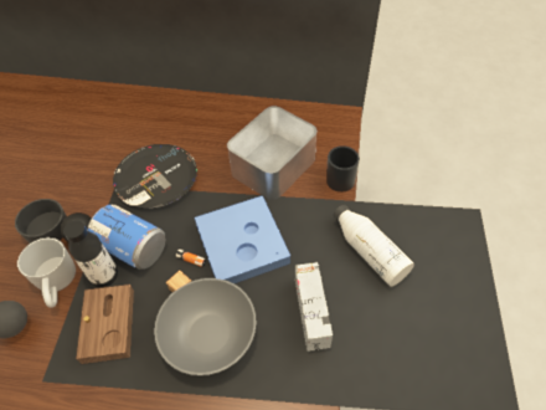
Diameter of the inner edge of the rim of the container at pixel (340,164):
0.051 metres
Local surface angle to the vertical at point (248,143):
1°
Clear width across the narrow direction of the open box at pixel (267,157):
0.109 metres
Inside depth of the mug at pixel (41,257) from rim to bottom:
0.055 metres
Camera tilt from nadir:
36°
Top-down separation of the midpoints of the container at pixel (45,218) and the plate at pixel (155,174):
0.213 metres
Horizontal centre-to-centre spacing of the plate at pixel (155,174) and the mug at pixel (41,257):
0.250 metres
